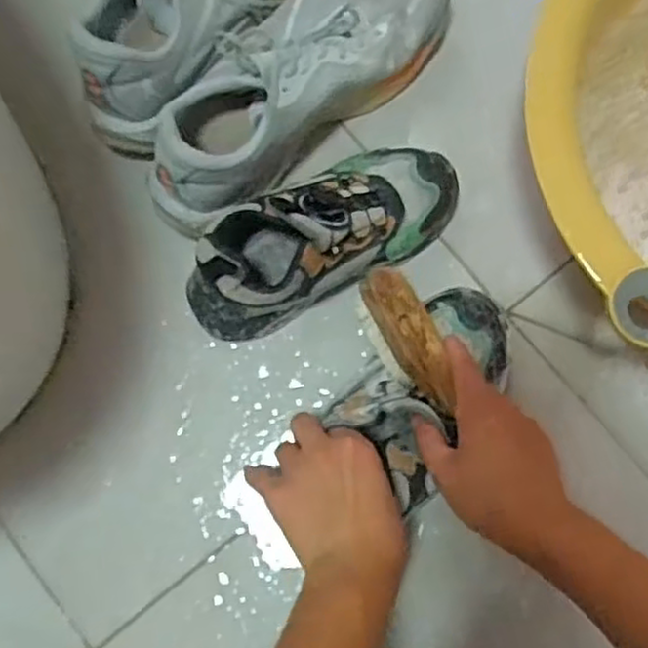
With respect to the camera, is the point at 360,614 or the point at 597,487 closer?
the point at 360,614

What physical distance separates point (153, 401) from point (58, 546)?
12.6 cm

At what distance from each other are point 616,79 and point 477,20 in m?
0.146

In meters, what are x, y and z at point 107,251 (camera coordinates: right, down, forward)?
(-0.172, -0.058, 0.584)

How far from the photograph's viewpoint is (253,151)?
19.75 inches

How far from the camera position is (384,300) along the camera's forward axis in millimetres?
489

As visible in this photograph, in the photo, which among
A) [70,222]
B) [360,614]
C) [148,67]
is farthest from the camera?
[70,222]

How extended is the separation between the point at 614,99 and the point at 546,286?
0.147m

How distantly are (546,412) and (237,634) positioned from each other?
28.2cm

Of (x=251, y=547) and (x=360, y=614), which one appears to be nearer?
(x=360, y=614)

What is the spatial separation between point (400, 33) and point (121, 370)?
0.338m

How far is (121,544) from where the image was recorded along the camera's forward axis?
544 millimetres

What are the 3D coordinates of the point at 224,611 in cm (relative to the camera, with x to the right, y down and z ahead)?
(-7.2, 21.0, 52.7)

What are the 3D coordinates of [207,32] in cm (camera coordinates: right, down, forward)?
(-8.8, -22.0, 55.0)

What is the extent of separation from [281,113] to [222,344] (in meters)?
0.182

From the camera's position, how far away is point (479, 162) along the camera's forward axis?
0.576 metres

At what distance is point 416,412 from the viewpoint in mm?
471

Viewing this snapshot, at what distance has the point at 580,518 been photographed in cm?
38.0

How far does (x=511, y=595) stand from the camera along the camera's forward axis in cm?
53.6

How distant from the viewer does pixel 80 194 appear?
0.591 meters

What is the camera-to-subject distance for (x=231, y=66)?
1.778ft

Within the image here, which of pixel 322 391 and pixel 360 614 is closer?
pixel 360 614

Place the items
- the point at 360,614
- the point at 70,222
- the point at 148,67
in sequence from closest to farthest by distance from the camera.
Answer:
the point at 360,614
the point at 148,67
the point at 70,222
